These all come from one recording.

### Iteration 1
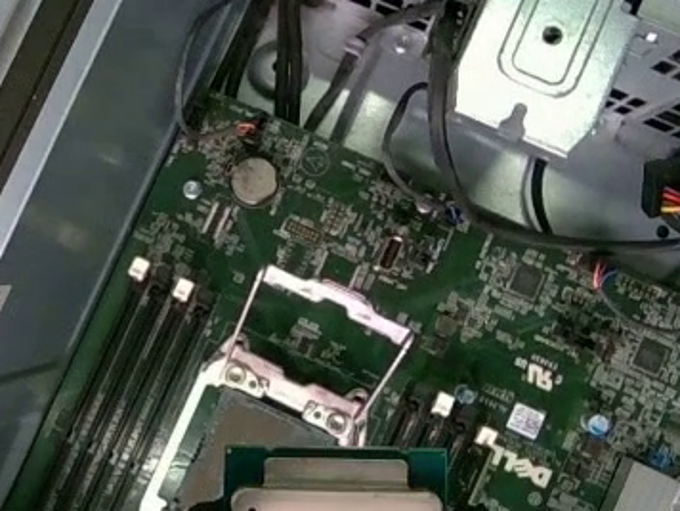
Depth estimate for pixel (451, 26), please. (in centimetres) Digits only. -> 26.9
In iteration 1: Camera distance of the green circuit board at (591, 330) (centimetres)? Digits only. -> 33.3
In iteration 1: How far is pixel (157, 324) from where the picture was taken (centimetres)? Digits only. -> 32.1

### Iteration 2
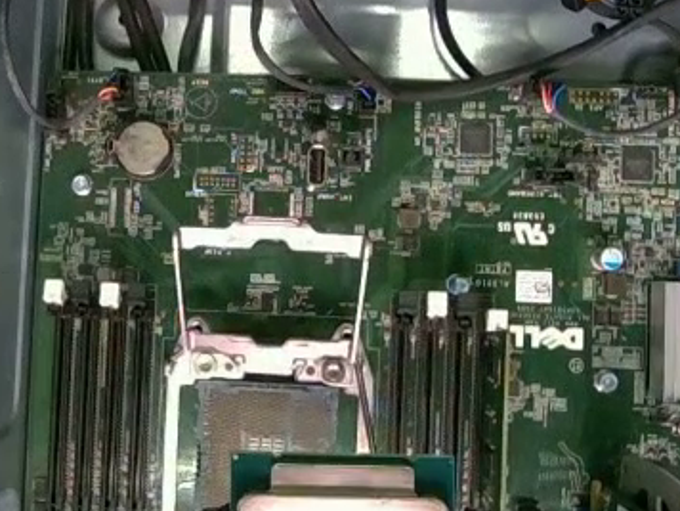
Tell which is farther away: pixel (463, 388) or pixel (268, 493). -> pixel (463, 388)
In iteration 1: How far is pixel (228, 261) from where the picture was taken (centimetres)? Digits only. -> 32.6
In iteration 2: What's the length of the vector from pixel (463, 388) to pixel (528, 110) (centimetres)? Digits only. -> 10.4

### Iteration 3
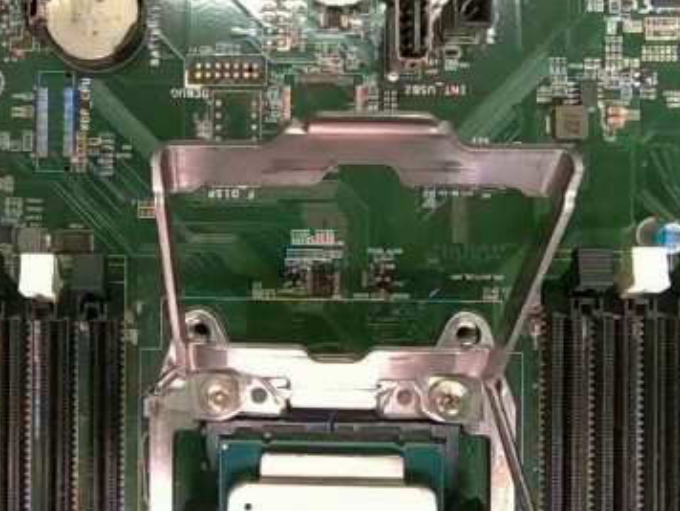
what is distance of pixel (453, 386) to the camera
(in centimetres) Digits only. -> 15.5
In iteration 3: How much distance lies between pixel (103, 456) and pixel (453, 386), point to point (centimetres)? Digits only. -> 7.3

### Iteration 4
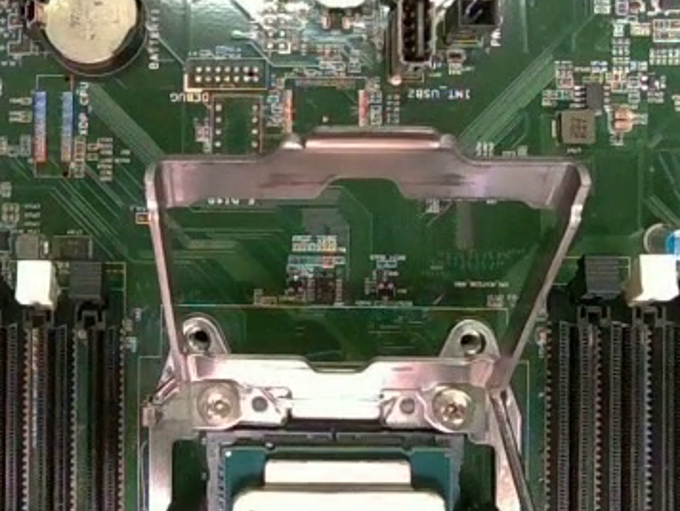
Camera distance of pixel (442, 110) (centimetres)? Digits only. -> 15.9
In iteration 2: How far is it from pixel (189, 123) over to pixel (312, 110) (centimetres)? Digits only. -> 4.6
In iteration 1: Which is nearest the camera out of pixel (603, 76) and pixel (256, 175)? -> pixel (603, 76)
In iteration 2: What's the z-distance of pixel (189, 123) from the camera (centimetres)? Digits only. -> 28.0
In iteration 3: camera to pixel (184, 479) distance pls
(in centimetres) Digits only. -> 15.8
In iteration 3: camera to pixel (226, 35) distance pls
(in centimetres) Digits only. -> 15.8
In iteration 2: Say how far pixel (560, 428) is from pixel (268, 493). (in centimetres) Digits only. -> 16.6
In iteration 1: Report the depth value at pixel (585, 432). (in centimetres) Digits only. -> 33.0
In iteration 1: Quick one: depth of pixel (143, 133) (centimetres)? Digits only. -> 28.6
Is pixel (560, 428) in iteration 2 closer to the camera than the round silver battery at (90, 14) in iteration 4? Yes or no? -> no
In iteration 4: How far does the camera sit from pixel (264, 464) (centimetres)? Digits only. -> 15.1
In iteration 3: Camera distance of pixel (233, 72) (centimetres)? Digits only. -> 15.8
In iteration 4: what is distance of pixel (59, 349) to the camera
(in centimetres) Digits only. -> 15.0
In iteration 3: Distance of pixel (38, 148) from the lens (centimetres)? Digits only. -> 15.5
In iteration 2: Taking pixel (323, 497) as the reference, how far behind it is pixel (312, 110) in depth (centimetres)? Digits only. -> 13.3
